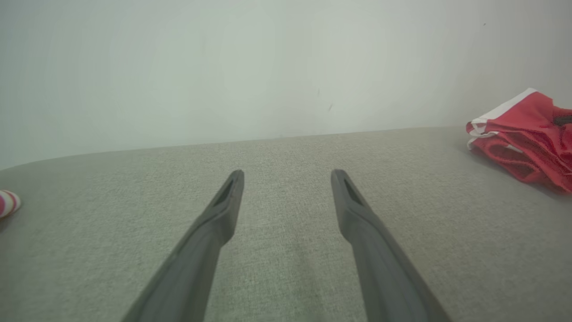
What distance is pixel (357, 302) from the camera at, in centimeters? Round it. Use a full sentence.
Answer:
Pixel (357, 302) sits 13 centimeters from the camera.
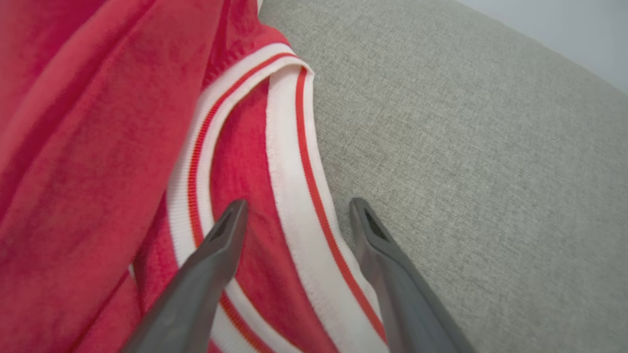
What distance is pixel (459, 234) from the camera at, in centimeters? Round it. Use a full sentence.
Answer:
Pixel (459, 234) sits 11 centimeters from the camera.
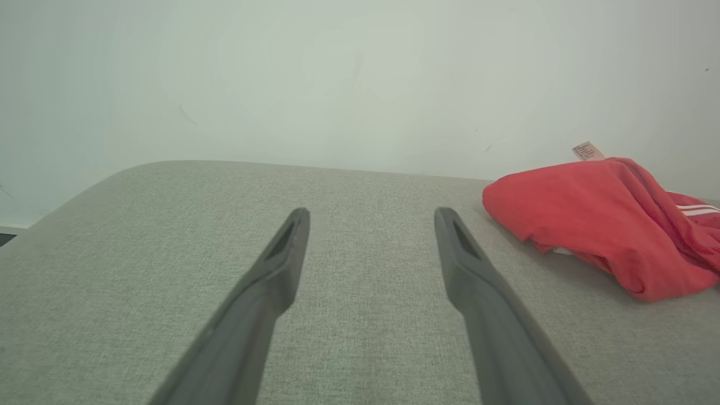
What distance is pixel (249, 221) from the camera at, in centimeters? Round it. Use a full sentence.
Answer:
Pixel (249, 221) sits 31 centimeters from the camera.
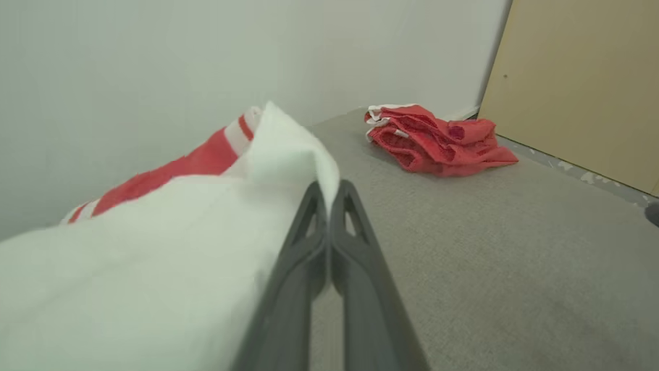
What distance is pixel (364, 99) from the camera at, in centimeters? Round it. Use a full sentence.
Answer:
Pixel (364, 99) sits 81 centimeters from the camera.
